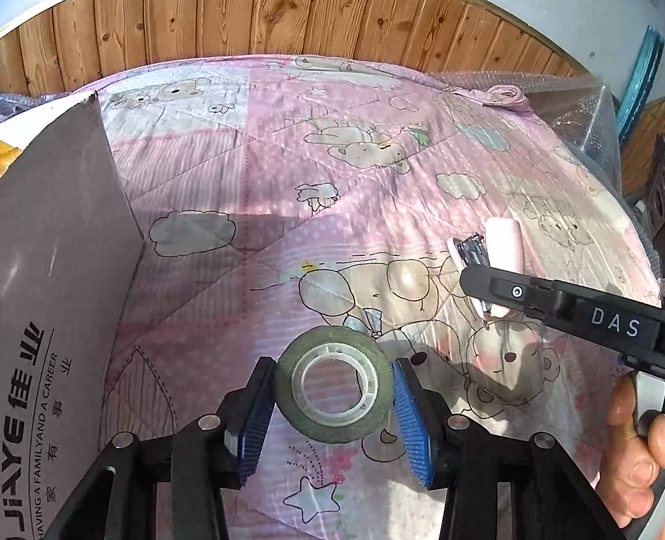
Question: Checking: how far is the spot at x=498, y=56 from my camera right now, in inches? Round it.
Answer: 18 inches

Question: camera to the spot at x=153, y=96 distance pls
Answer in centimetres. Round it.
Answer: 32 centimetres

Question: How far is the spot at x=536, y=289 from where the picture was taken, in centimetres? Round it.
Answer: 11 centimetres

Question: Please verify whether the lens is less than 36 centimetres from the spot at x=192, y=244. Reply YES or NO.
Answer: YES

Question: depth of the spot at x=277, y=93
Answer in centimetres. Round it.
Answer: 35 centimetres

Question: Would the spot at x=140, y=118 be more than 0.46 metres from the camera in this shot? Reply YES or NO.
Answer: NO

